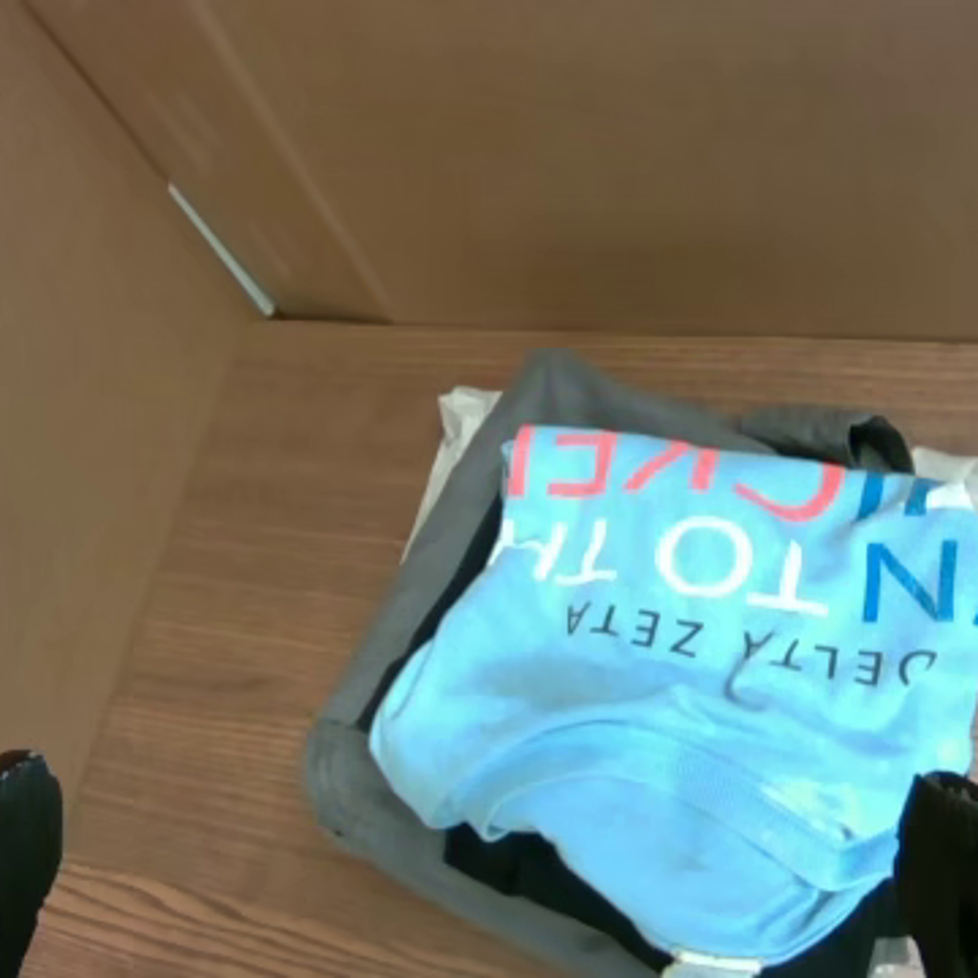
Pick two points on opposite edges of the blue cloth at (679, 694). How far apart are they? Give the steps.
Physical size ≈ 20.9 cm
Endpoints: (416, 651), (968, 743)
Apparent size = √((968 − 416)² + (743 − 651)²) = 560 px
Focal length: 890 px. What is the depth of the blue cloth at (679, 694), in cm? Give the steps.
Depth = focal length × physical size ÷ apparent size = 890 × 20.9 ÷ 560 = 33.2 cm
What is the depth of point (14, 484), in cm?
47.6
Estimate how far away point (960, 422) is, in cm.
49.3
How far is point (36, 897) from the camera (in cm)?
9.2
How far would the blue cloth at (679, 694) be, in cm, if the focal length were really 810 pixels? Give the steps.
Depth = focal length × physical size ÷ apparent size = 810 × 20.9 ÷ 560 = 30.2 cm
